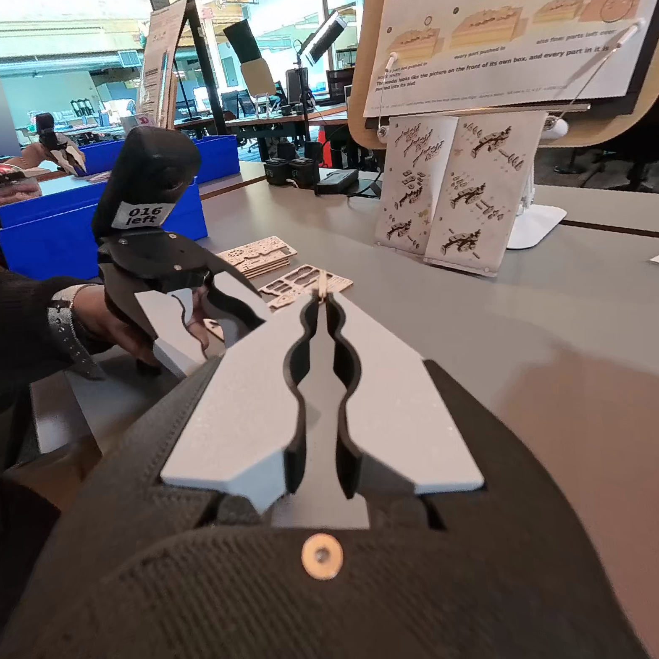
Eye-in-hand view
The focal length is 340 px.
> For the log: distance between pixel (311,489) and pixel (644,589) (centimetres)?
~16.4 centimetres
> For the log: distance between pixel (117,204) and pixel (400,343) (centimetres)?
~22.5 centimetres
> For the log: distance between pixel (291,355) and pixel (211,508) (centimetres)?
~4.5 centimetres
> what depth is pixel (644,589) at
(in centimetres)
Somewhere near 15.7 centimetres.
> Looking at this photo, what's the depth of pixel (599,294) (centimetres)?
About 33.5 centimetres from the camera.
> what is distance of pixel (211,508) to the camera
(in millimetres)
That's 60 millimetres.
